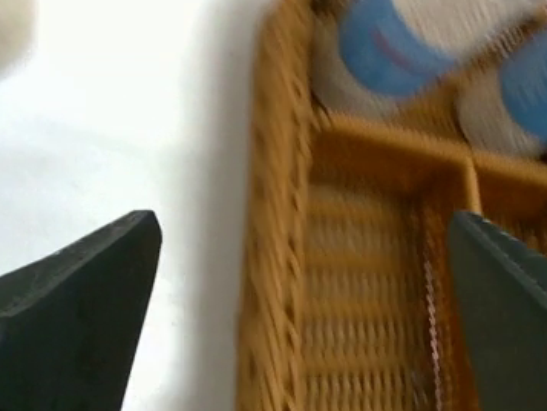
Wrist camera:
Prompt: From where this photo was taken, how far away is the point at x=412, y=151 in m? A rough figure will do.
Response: 0.29 m.

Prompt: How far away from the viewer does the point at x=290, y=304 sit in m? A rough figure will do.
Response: 0.24 m.

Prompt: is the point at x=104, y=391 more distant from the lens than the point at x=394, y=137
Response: No.

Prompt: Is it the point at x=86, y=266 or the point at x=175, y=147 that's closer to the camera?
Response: The point at x=86, y=266.

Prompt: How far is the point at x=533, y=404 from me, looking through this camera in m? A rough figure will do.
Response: 0.09 m.

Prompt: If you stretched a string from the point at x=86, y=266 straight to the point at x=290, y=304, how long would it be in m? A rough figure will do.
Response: 0.13 m.

